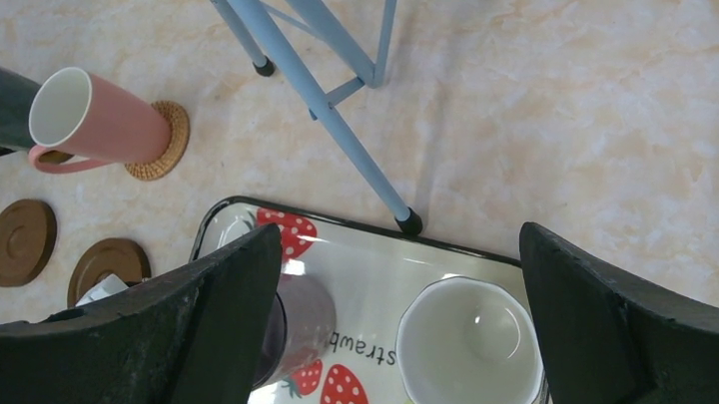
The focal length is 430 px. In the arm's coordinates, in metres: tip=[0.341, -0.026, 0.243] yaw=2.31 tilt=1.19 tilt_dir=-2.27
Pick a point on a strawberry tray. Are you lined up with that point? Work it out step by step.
Strawberry tray: at (374, 264)
Spot straight below the gripper: (487, 276)
Gap right in the picture: about -0.100 m
Gap up in the picture: about 0.012 m
Picture right, in the arm's axes = (cos(yaw), sin(yaw)) = (cos(2.31), sin(2.31)) = (-0.674, 0.739)
Picture up, in the arm's axes = (-sin(yaw), cos(yaw)) = (-0.739, -0.674)
Move = gap right * picture right + gap up * picture up = -0.100 * (-0.674, 0.739) + 0.012 * (-0.739, -0.674) = (0.059, -0.082) m
Goal = tip + move = (0.341, -0.026) + (0.059, -0.082) = (0.400, -0.108) m
Length of the move = sqrt(0.059^2 + (-0.082)^2) = 0.101 m
Lined up (within 0.02 m)? 0.101 >= 0.02, so no
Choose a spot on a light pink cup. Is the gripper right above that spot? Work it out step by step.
Light pink cup: at (92, 122)
Spot straight below the gripper: (487, 276)
Gap right in the picture: about -0.350 m
Gap up in the picture: about 0.139 m
Picture right, in the arm's axes = (cos(yaw), sin(yaw)) = (cos(2.31), sin(2.31)) = (-0.674, 0.739)
Picture up, in the arm's axes = (-sin(yaw), cos(yaw)) = (-0.739, -0.674)
Move = gap right * picture right + gap up * picture up = -0.350 * (-0.674, 0.739) + 0.139 * (-0.739, -0.674) = (0.133, -0.352) m
Goal = tip + move = (0.341, -0.026) + (0.133, -0.352) = (0.474, -0.378) m
Length of the move = sqrt(0.133^2 + (-0.352)^2) = 0.376 m
Lined up (within 0.02 m)? 0.376 >= 0.02, so no
